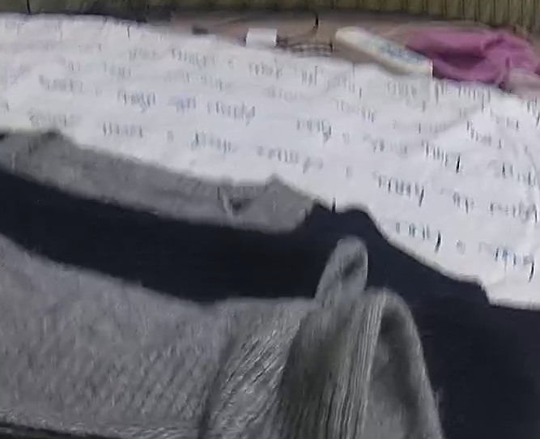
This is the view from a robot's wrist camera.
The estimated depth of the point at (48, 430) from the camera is 5.7 in.
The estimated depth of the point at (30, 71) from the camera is 21.1 in.
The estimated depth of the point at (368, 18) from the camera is 53.9 in.
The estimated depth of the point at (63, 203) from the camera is 11.4 in.
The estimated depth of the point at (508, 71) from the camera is 34.5 in.
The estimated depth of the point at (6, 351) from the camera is 7.4 in.
